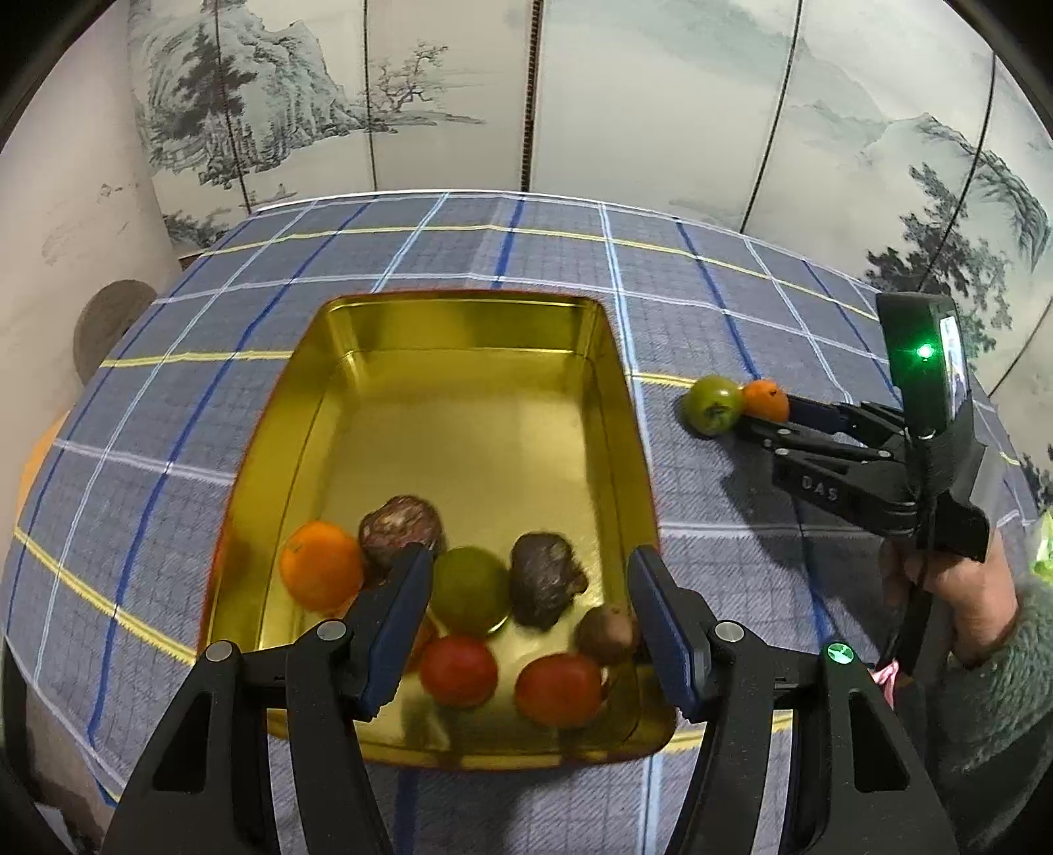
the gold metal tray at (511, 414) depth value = 23.5 cm
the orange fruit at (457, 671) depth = 12.8 cm
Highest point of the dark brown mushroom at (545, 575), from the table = 3.8 cm
